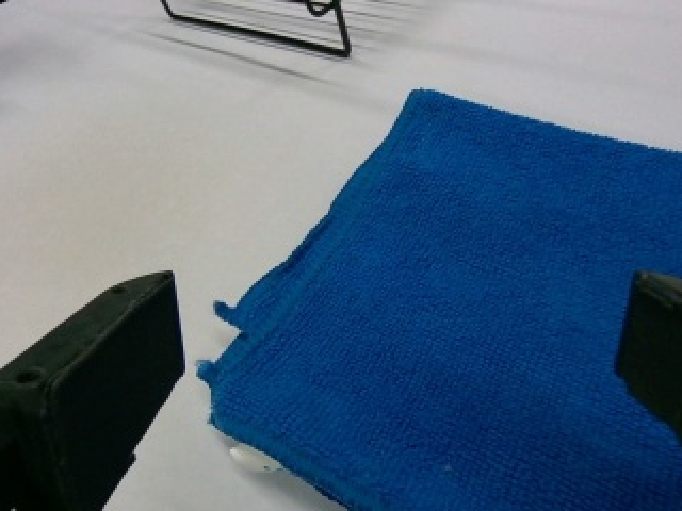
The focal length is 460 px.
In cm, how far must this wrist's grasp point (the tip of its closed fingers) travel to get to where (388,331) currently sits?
5.0

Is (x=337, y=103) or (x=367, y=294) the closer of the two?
(x=367, y=294)

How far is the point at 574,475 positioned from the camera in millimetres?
121

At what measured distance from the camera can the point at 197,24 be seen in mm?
372

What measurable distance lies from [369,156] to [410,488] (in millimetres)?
139

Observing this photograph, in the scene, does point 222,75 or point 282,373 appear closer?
point 282,373

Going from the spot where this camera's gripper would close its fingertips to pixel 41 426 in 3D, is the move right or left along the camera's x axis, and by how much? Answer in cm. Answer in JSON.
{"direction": "left", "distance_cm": 4.9}

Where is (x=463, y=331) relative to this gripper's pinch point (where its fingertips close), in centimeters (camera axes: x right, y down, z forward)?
(2.9, 1.7, 4.2)

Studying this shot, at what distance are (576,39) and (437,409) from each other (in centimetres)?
22.0

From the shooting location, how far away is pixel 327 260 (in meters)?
0.181

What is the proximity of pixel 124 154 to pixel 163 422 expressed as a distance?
0.584 feet

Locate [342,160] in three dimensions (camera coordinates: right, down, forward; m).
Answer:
(0.001, -0.047, 0.229)

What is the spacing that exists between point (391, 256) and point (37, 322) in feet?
0.524

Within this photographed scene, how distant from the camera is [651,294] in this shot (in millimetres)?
81

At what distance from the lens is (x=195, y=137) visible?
0.272 meters

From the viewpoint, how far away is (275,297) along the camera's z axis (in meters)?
0.175

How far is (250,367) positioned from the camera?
0.519 feet

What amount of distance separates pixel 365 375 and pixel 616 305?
8.6 centimetres

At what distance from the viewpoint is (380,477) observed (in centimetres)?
13.0

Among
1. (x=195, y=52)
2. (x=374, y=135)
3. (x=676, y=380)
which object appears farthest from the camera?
(x=195, y=52)

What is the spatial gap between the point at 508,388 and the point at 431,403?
0.024 m

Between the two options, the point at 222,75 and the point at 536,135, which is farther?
the point at 222,75

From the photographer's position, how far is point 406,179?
0.655ft

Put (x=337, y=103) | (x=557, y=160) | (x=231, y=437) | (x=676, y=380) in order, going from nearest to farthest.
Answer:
(x=676, y=380) < (x=231, y=437) < (x=557, y=160) < (x=337, y=103)

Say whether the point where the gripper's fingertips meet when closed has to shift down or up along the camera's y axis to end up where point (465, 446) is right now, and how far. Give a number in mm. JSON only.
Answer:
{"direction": "down", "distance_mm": 47}

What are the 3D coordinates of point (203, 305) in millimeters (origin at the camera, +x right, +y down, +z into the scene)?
(-57, 21, 193)

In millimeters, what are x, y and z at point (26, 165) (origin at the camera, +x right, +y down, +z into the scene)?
(-198, -57, 295)
